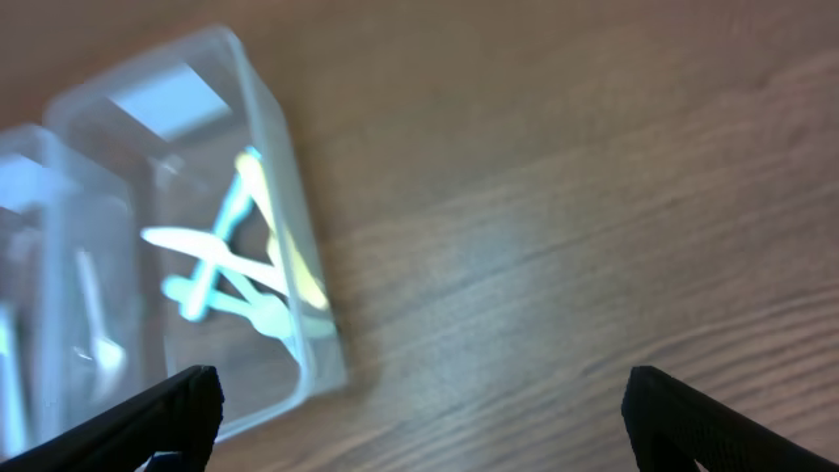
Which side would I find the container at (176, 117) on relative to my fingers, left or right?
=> left
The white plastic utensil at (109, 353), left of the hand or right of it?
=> left
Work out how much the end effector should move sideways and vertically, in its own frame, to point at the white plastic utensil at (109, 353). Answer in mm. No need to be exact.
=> left 287; down 193
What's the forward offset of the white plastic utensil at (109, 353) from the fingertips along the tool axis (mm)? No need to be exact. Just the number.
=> 237
